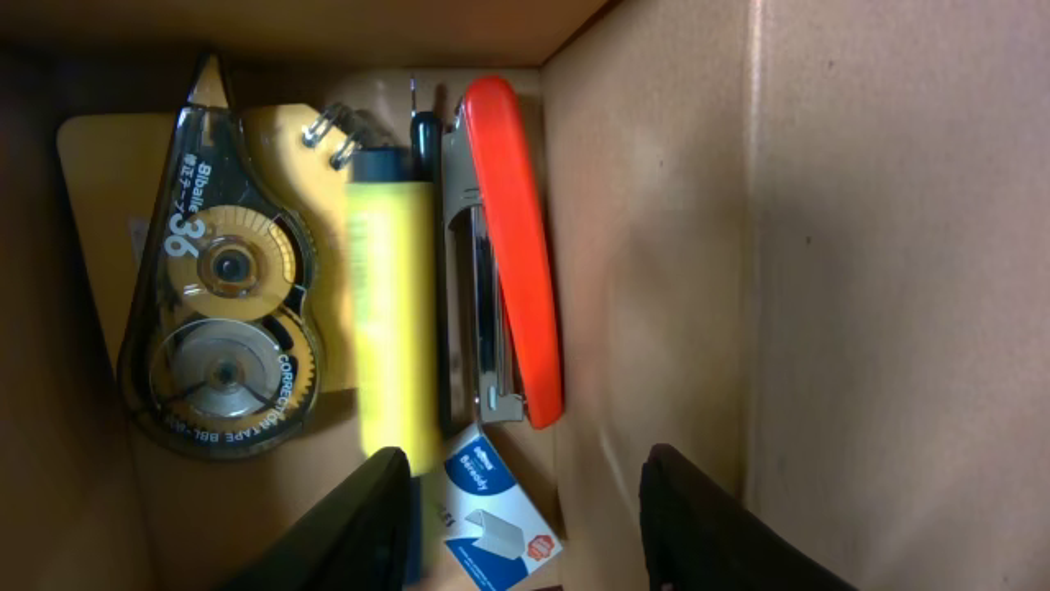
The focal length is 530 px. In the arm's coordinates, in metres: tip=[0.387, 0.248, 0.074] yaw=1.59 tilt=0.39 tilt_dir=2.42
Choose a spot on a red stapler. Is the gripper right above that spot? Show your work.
Red stapler: pixel (509, 247)
Going straight down, the gripper lands at: (456, 372)
Gap right in the image ≈ 0.014 m
Gap up in the image ≈ 0.040 m
Image right, in the arm's axes = (cos(yaw), sin(yaw)) = (cos(1.59), sin(1.59)) = (-0.019, 1.000)
Image up, in the arm's axes = (-sin(yaw), cos(yaw)) = (-1.000, -0.019)
Move = gap right × image right + gap up × image up = 0.014 × (-0.019, 1.000) + 0.040 × (-1.000, -0.019) = (-0.040, 0.013) m
Target = tip + move = (0.387, 0.248) + (-0.040, 0.013) = (0.347, 0.261) m
Distance to move = √((-0.040)² + 0.013²) = 0.042 m
Lined up (within 0.02 m)? 0.042 ≥ 0.02, so no
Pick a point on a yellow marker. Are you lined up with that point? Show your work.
Yellow marker: pixel (388, 312)
Going straight down, the gripper lands at: (456, 372)
Gap right in the image ≈ -0.021 m
Gap up in the image ≈ 0.023 m
Image right, in the arm's axes = (cos(yaw), sin(yaw)) = (cos(1.59), sin(1.59)) = (-0.019, 1.000)
Image up, in the arm's axes = (-sin(yaw), cos(yaw)) = (-1.000, -0.019)
Move = gap right × image right + gap up × image up = -0.021 × (-0.019, 1.000) + 0.023 × (-1.000, -0.019) = (-0.023, -0.021) m
Target = tip + move = (0.387, 0.248) + (-0.023, -0.021) = (0.364, 0.227) m
Distance to move = √((-0.023)² + (-0.021)²) = 0.031 m
Lined up (within 0.02 m)? 0.031 ≥ 0.02, so no
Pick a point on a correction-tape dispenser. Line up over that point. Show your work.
Correction-tape dispenser: pixel (220, 312)
Going straight down, the gripper lands at: (456, 372)
Gap right in the image ≈ -0.061 m
Gap up in the image ≈ 0.025 m
Image right, in the arm's axes = (cos(yaw), sin(yaw)) = (cos(1.59), sin(1.59)) = (-0.019, 1.000)
Image up, in the arm's axes = (-sin(yaw), cos(yaw)) = (-1.000, -0.019)
Move = gap right × image right + gap up × image up = -0.061 × (-0.019, 1.000) + 0.025 × (-1.000, -0.019) = (-0.024, -0.061) m
Target = tip + move = (0.387, 0.248) + (-0.024, -0.061) = (0.363, 0.187) m
Distance to move = √((-0.024)² + (-0.061)²) = 0.066 m
Lined up to begin with (within 0.02 m)? 0.066 ≥ 0.02, so no
